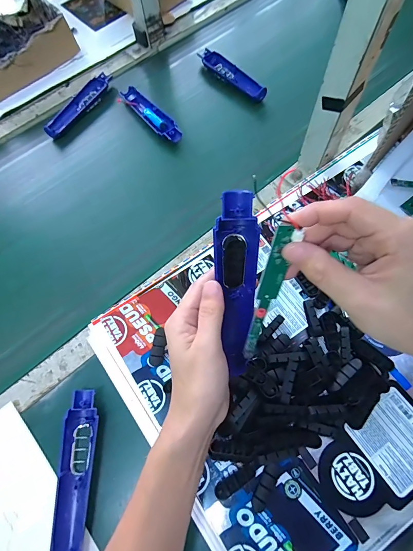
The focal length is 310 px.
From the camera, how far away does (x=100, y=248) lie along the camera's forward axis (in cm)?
53.9

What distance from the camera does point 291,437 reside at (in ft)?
1.118

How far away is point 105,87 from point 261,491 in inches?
27.77

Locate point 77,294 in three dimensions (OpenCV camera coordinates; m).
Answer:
(-0.214, 0.032, 0.515)

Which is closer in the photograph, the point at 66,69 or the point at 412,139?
the point at 412,139

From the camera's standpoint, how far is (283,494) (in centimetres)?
33.2

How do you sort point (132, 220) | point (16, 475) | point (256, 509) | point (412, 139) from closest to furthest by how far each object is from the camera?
point (256, 509) → point (16, 475) → point (412, 139) → point (132, 220)

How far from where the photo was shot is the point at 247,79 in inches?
23.26

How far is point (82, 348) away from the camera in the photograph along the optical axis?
417mm

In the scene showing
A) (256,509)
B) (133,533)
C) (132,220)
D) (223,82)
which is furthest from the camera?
(223,82)

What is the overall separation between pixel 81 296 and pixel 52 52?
0.481 m

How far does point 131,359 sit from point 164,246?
23.6 cm

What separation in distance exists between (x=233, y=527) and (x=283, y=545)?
0.170 ft

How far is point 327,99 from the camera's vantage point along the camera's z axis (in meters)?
0.401

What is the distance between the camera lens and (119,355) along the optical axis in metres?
0.394

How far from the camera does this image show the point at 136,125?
57.7 cm

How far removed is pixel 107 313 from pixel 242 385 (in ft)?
0.648

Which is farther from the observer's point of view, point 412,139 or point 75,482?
point 412,139

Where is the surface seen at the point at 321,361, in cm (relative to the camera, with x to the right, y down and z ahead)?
(13.3, 9.9, 35.9)

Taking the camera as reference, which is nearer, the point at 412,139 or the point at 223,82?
the point at 412,139

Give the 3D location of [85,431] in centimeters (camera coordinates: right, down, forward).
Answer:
(-14.6, 18.7, 37.4)

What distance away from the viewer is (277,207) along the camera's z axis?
477 millimetres

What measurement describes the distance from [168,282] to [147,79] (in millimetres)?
465
